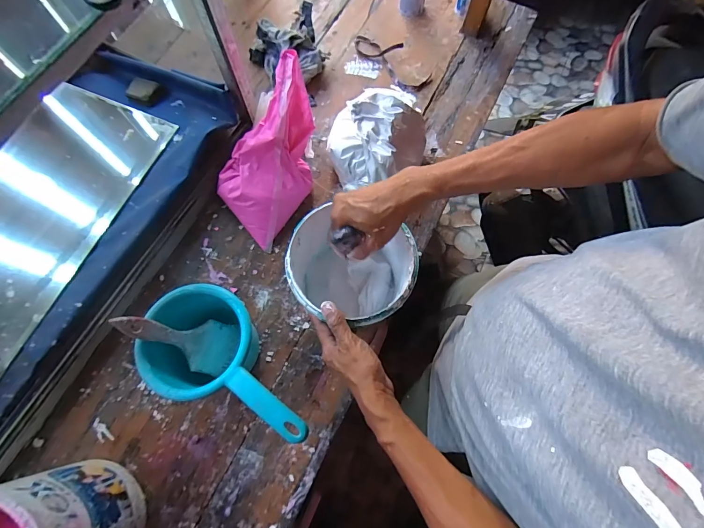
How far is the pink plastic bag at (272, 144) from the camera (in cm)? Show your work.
Edge pixels: (296, 54), (221, 200)
Physical size: about 28.5 cm
Size in the image = sqrt((296 - 221)^2 + (200 - 54)^2) = 164 px
Focal length: about 360 px
Distance = focal length * physical size / size in the image = 360 * 28.5 / 164 = 62.6 cm
